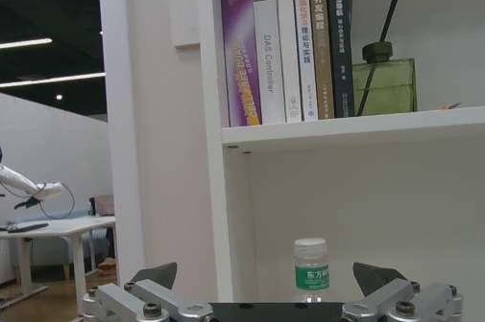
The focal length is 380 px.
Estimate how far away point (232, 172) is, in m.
0.50
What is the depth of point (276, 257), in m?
0.67
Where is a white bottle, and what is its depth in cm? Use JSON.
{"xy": [312, 278], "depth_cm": 44.8}
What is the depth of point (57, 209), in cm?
437.2
